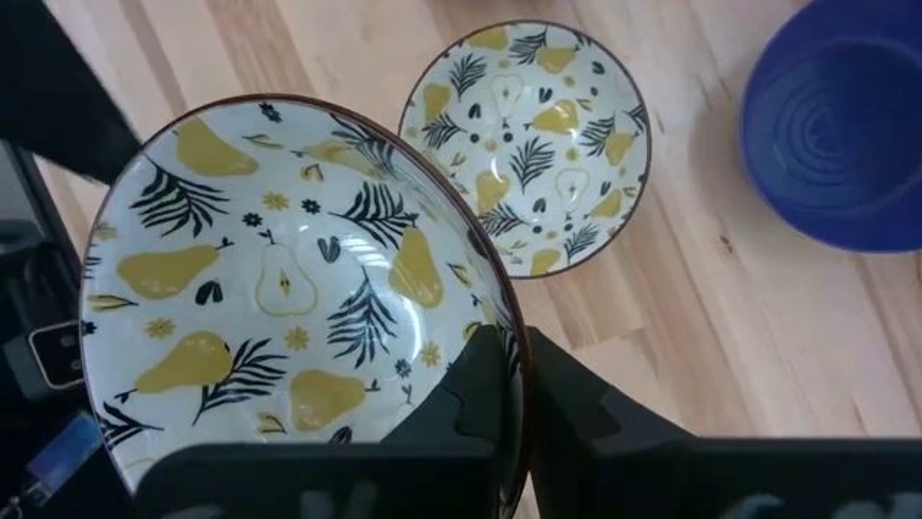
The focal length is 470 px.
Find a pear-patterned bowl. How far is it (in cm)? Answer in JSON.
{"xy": [523, 117], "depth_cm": 25.5}
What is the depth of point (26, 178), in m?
0.351
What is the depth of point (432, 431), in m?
0.061
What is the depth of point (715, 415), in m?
0.265
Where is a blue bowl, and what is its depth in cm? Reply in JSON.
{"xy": [830, 117], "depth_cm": 23.5}
